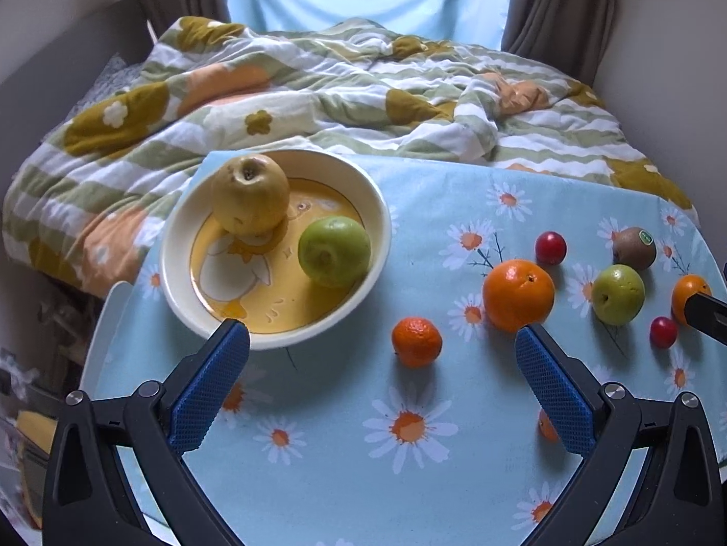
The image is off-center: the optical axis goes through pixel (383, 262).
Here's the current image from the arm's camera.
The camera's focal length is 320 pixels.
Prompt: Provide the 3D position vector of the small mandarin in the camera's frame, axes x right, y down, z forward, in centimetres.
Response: (2.2, 7.1, 19.5)

